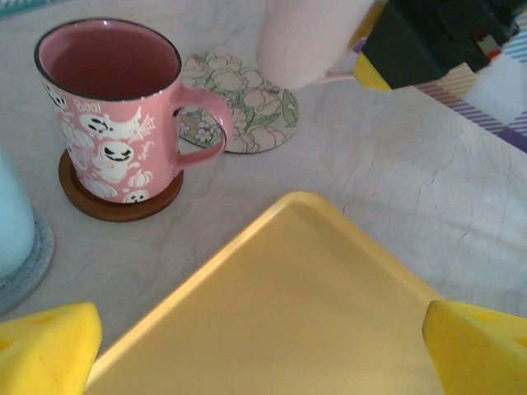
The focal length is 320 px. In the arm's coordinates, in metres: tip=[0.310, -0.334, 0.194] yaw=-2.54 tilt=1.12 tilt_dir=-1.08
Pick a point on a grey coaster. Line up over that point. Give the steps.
Grey coaster: at (19, 284)
Spot straight below the gripper: (206, 392)
Error right in the image: about -0.140 m
Error up in the image: about 0.063 m
Image right, in the arm's axes = (cos(yaw), sin(yaw)) = (cos(-2.54), sin(-2.54)) = (-0.824, -0.566)
Image up, in the arm's axes = (-sin(yaw), cos(yaw)) = (0.566, -0.824)
Move = error right * image right + error up * image up = -0.140 * (-0.824, -0.566) + 0.063 * (0.566, -0.824) = (0.151, 0.027) m
Target = tip + move = (0.310, -0.334) + (0.151, 0.027) = (0.461, -0.307) m
Length of the move = sqrt(0.151^2 + 0.027^2) = 0.153 m
Lined up before moving (within 0.02 m)? 0.153 >= 0.02, so no
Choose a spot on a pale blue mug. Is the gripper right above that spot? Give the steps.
Pale blue mug: at (17, 225)
Spot straight below the gripper: (206, 392)
Error right in the image: about -0.132 m
Error up in the image: about 0.082 m
Image right, in the arm's axes = (cos(yaw), sin(yaw)) = (cos(-2.54), sin(-2.54)) = (-0.824, -0.566)
Image up, in the arm's axes = (-sin(yaw), cos(yaw)) = (0.566, -0.824)
Move = error right * image right + error up * image up = -0.132 * (-0.824, -0.566) + 0.082 * (0.566, -0.824) = (0.155, 0.007) m
Target = tip + move = (0.310, -0.334) + (0.155, 0.007) = (0.465, -0.327) m
Length of the move = sqrt(0.155^2 + 0.007^2) = 0.155 m
Lined up (within 0.02 m)? 0.155 >= 0.02, so no
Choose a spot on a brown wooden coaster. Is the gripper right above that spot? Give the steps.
Brown wooden coaster: at (95, 207)
Spot straight below the gripper: (206, 392)
Error right in the image: about -0.106 m
Error up in the image: about 0.132 m
Image right, in the arm's axes = (cos(yaw), sin(yaw)) = (cos(-2.54), sin(-2.54)) = (-0.824, -0.566)
Image up, in the arm's axes = (-sin(yaw), cos(yaw)) = (0.566, -0.824)
Move = error right * image right + error up * image up = -0.106 * (-0.824, -0.566) + 0.132 * (0.566, -0.824) = (0.162, -0.049) m
Target = tip + move = (0.310, -0.334) + (0.162, -0.049) = (0.472, -0.383) m
Length of the move = sqrt(0.162^2 + (-0.049)^2) = 0.169 m
Lined up (within 0.02 m)? 0.169 >= 0.02, so no
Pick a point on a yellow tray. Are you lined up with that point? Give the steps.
Yellow tray: at (302, 308)
Spot straight below the gripper: (206, 392)
Error right in the image: about 0.075 m
Error up in the image: about 0.064 m
Image right, in the arm's axes = (cos(yaw), sin(yaw)) = (cos(-2.54), sin(-2.54)) = (-0.824, -0.566)
Image up, in the arm's axes = (-sin(yaw), cos(yaw)) = (0.566, -0.824)
Move = error right * image right + error up * image up = 0.075 * (-0.824, -0.566) + 0.064 * (0.566, -0.824) = (-0.026, -0.095) m
Target = tip + move = (0.310, -0.334) + (-0.026, -0.095) = (0.284, -0.429) m
Length of the move = sqrt((-0.026)^2 + (-0.095)^2) = 0.098 m
Lined up (within 0.02 m)? 0.098 >= 0.02, so no
